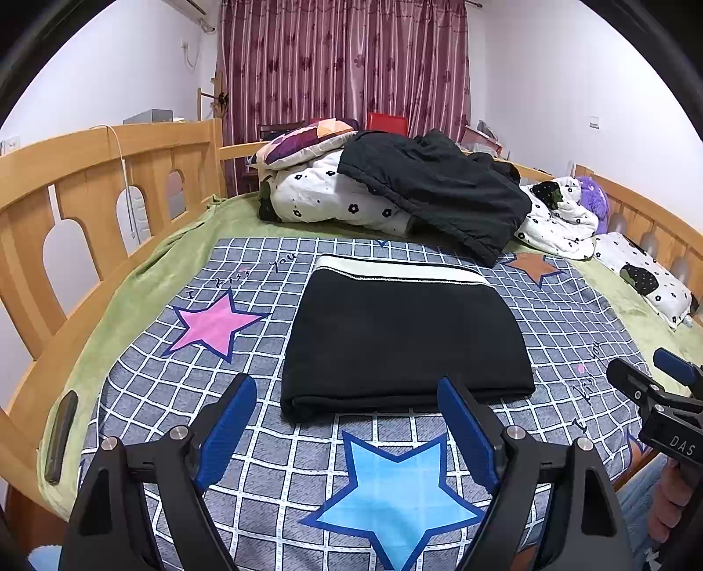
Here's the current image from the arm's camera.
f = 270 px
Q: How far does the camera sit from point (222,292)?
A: 0.482m
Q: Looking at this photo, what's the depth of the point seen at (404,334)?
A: 0.341m
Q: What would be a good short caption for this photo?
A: Robot gripper facing folded black clothing on a bed
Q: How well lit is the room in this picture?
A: The room is brightly and fairly evenly lit.
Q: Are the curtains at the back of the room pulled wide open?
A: No, they are closed
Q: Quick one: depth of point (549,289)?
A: 0.543m
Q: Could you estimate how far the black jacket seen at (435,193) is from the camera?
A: 0.591m
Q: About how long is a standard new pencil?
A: About 19 cm (7.5 inches)
